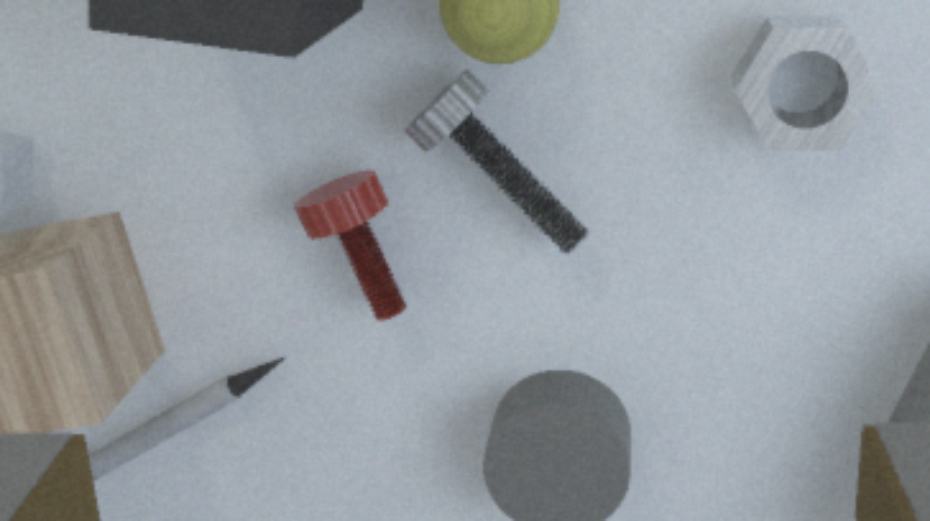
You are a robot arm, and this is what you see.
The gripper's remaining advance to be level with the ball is 192 millimetres.
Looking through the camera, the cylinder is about 335 millimetres away.
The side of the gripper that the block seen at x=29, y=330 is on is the left.
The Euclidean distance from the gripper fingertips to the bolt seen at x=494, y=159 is 210 millimetres.
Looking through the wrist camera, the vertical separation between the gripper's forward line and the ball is 6 millimetres up.
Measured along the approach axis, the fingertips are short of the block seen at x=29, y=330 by 182 millimetres.
